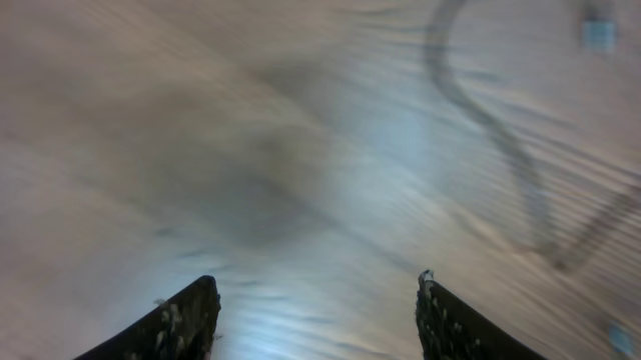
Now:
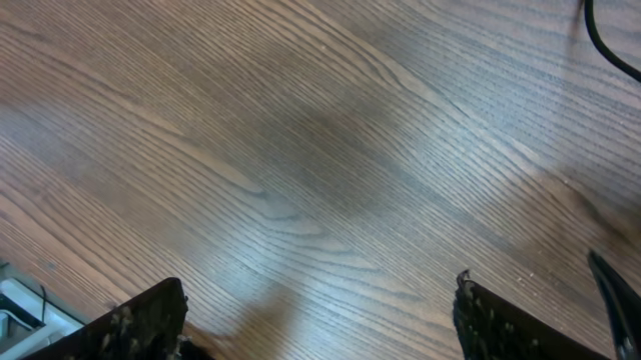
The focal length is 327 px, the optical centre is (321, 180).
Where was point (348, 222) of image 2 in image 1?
[254, 253]
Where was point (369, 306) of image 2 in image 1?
[282, 335]
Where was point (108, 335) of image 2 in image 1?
on the gripper
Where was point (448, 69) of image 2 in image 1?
[333, 105]
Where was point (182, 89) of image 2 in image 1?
[74, 129]
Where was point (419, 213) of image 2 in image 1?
[320, 238]
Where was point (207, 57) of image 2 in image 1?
[101, 97]
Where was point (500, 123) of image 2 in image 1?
[383, 151]
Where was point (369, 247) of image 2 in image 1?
[276, 276]
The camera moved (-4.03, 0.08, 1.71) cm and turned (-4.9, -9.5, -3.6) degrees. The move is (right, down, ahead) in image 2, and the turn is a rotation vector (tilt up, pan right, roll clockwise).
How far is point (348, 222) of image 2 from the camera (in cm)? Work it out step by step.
Same point in image 1: (254, 253)
Lens distortion: small
Without the rotation = (254, 253) rotated by (4.9, 9.5, 3.6) degrees = (306, 220)
Parallax in x = 306 - 348 = -42 px
Pixels from centre = 306 - 321 = -15 px
Depth = (focal length · move right - pixels from centre · move ahead) / parallax = (327 · (-4.03) - (-15) · 1.71) / (-42) = (-1317.81 - (-25.65)) / (-42) = -1292.16 / (-42) = 30.8 cm
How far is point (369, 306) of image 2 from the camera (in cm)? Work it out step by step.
Same point in image 1: (282, 335)
Lens distortion: small
Without the rotation = (282, 335) rotated by (4.9, 9.5, 3.6) degrees = (328, 300)
Parallax in x = 328 - 369 = -41 px
Pixels from centre = 328 - 321 = 7 px
Depth = (focal length · move right - pixels from centre · move ahead) / parallax = (327 · (-4.03) - 7 · 1.71) / (-41) = (-1317.81 - 11.97) / (-41) = -1329.78 / (-41) = 32.4 cm
